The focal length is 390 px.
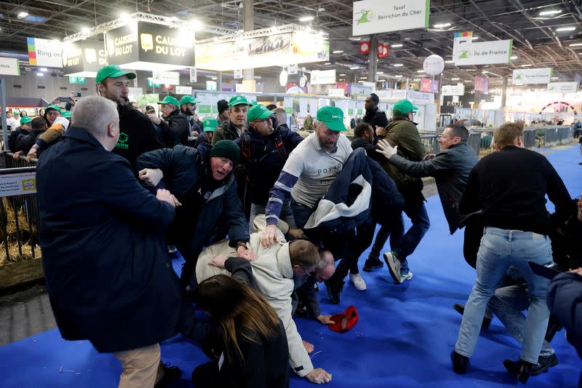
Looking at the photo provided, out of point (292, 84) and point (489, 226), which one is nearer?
point (489, 226)

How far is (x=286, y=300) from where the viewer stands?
100 inches

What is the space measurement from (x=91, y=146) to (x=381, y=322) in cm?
285

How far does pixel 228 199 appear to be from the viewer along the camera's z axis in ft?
9.62

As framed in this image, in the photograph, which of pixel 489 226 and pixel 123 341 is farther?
pixel 489 226

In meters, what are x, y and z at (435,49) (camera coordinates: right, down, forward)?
(10.26, -10.24, 27.56)

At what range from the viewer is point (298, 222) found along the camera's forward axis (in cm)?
336

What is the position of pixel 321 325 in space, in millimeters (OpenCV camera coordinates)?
(275, 1163, 3445)

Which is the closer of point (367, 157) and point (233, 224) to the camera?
point (233, 224)

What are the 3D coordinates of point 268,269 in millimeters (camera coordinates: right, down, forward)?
(-146, 497, 2549)

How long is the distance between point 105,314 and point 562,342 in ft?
11.5

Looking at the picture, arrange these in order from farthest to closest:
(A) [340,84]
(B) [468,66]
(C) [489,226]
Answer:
(B) [468,66]
(A) [340,84]
(C) [489,226]

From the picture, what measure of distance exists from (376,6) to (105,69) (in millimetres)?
8479

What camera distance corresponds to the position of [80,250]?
1.62 m

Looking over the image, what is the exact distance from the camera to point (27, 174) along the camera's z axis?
399cm

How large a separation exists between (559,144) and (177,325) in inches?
1096

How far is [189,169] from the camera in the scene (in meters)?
2.93

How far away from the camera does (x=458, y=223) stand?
321 cm

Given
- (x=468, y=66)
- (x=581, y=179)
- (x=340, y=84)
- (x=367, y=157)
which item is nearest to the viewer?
(x=367, y=157)

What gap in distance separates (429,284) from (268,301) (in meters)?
2.51

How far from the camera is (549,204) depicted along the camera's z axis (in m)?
8.18

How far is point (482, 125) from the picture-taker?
20.3 meters

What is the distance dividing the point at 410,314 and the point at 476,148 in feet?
35.7
